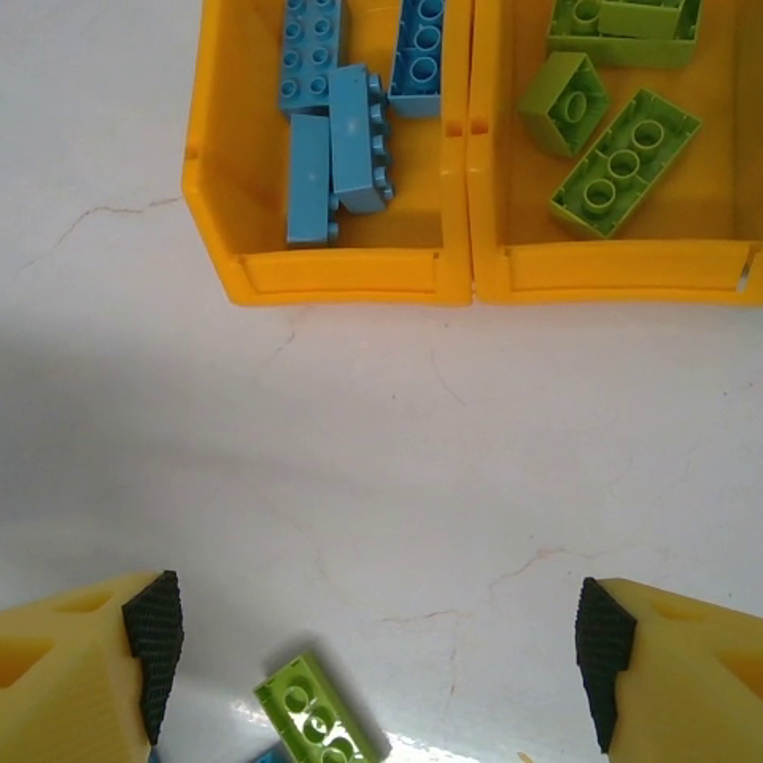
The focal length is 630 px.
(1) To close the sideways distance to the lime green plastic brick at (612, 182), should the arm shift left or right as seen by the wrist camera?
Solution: right
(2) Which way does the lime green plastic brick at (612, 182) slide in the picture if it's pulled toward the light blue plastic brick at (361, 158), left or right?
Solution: left
